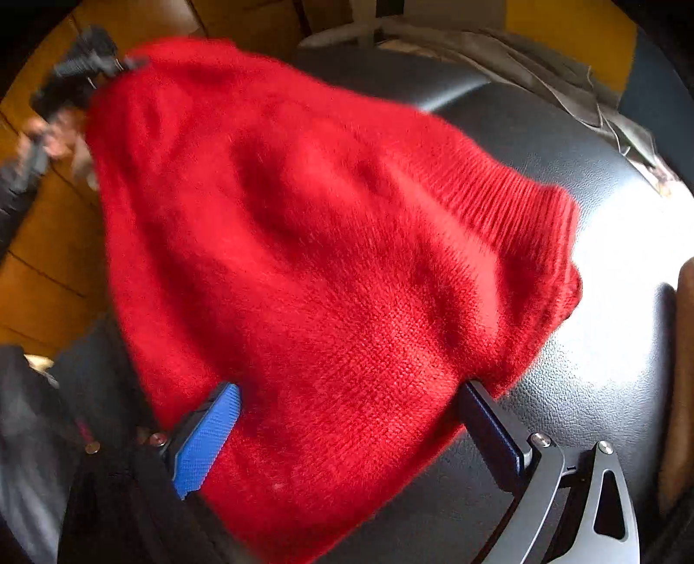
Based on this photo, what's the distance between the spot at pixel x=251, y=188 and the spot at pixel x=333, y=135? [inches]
About 2.5 in apart.
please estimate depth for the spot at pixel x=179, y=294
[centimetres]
13.7 cm.
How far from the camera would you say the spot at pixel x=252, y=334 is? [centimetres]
Depth: 12.3 cm.
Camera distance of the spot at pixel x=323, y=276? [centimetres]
Estimated at 12.7 cm.
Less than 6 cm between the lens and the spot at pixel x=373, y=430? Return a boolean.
false
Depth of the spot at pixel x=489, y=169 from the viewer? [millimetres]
133 mm or so.
